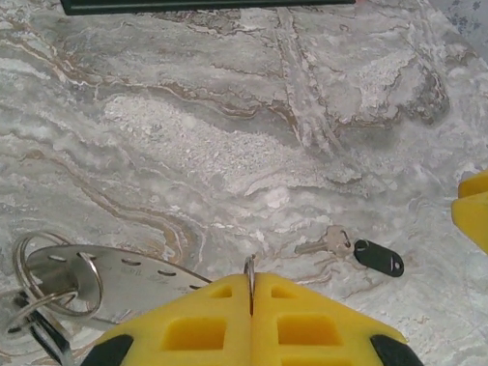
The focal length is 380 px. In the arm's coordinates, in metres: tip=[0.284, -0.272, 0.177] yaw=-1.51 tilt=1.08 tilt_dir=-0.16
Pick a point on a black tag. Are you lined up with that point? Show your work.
Black tag: at (371, 255)
Going straight down, the gripper lands at: (145, 360)
Gap right in the picture: about 0.168 m
Gap up in the picture: about 0.081 m
Picture right, in the arm's axes = (cos(yaw), sin(yaw)) = (cos(-1.51), sin(-1.51)) = (0.061, -0.998)
Picture up, in the arm's axes = (-sin(yaw), cos(yaw)) = (0.998, 0.061)
Move = gap right * picture right + gap up * picture up = 0.168 * (0.061, -0.998) + 0.081 * (0.998, 0.061) = (0.091, -0.163) m
Target = tip + move = (0.284, -0.272) + (0.091, -0.163) = (0.375, -0.435) m
Length of the move = sqrt(0.091^2 + (-0.163)^2) = 0.187 m
Lined up (within 0.02 m)? 0.187 >= 0.02, so no
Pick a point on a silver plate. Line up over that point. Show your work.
Silver plate: at (127, 296)
Going straight down, the gripper lands at: (145, 360)
Gap right in the picture: about -0.017 m
Gap up in the picture: about 0.030 m
Picture right, in the arm's axes = (cos(yaw), sin(yaw)) = (cos(-1.51), sin(-1.51)) = (0.061, -0.998)
Picture up, in the arm's axes = (-sin(yaw), cos(yaw)) = (0.998, 0.061)
Move = gap right * picture right + gap up * picture up = -0.017 * (0.061, -0.998) + 0.030 * (0.998, 0.061) = (0.029, 0.019) m
Target = tip + move = (0.284, -0.272) + (0.029, 0.019) = (0.313, -0.253) m
Length of the move = sqrt(0.029^2 + 0.019^2) = 0.035 m
Already lined up (within 0.02 m)? 0.035 >= 0.02, so no
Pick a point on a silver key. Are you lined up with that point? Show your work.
Silver key: at (334, 241)
Going straight down, the gripper lands at: (145, 360)
Gap right in the picture: about 0.136 m
Gap up in the picture: about 0.089 m
Picture right, in the arm's axes = (cos(yaw), sin(yaw)) = (cos(-1.51), sin(-1.51)) = (0.061, -0.998)
Picture up, in the arm's axes = (-sin(yaw), cos(yaw)) = (0.998, 0.061)
Move = gap right * picture right + gap up * picture up = 0.136 * (0.061, -0.998) + 0.089 * (0.998, 0.061) = (0.097, -0.130) m
Target = tip + move = (0.284, -0.272) + (0.097, -0.130) = (0.381, -0.402) m
Length of the move = sqrt(0.097^2 + (-0.130)^2) = 0.162 m
Lined up (within 0.02 m)? 0.162 >= 0.02, so no
